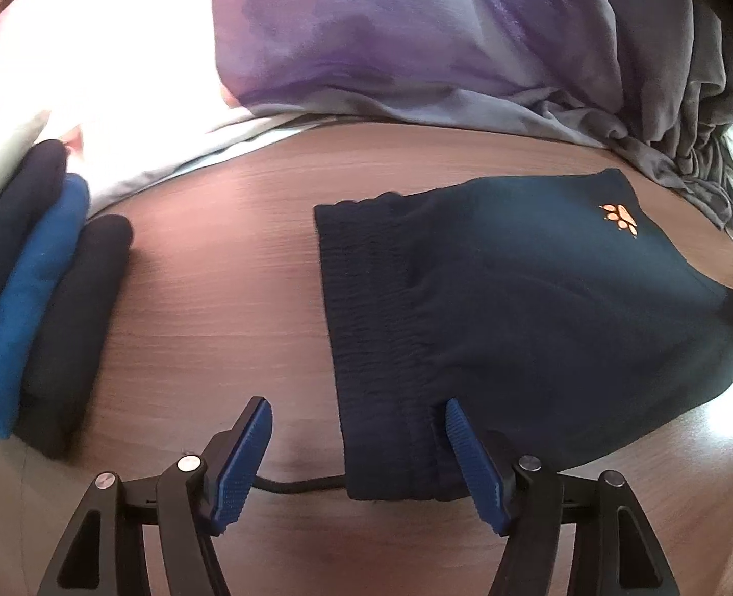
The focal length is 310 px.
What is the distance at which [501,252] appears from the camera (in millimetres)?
171

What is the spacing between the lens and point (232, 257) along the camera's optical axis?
21.5 cm

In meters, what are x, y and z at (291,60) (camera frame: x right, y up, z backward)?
(-0.076, 0.252, -0.255)

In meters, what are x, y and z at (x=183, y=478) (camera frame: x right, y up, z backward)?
(-0.047, -0.045, -0.060)

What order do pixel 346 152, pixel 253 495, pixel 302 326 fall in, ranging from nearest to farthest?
pixel 253 495
pixel 302 326
pixel 346 152

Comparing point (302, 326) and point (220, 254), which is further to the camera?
point (220, 254)

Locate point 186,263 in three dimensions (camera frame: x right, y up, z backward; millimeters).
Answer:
(-140, 29, -217)

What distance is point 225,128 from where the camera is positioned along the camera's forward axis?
12.12 inches

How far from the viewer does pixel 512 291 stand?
0.15 meters

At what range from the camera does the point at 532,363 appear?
0.13 meters

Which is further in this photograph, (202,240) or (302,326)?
(202,240)

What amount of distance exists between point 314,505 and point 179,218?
10.53 inches

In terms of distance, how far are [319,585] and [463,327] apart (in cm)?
14.2

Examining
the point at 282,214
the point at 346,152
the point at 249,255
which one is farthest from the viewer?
the point at 346,152

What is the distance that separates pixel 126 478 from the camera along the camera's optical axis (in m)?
0.12

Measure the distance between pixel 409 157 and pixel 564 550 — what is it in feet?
1.06

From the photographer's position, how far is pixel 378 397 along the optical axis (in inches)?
5.27

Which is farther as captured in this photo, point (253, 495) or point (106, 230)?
point (106, 230)

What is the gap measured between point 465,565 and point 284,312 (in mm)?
170

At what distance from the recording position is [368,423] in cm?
12.7

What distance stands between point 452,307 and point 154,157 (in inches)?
14.79

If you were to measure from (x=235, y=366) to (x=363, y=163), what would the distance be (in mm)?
213

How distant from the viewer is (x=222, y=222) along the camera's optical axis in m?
0.24
